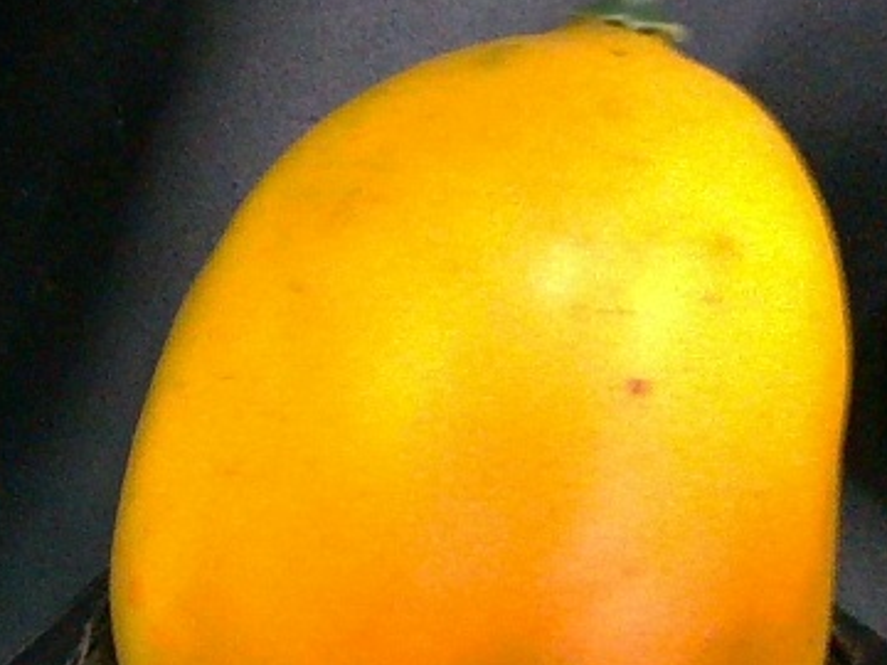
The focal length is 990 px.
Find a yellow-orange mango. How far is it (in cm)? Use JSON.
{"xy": [496, 503], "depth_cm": 6.5}
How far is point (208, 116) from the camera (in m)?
0.12
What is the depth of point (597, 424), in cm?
6.5
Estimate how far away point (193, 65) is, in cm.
11.6
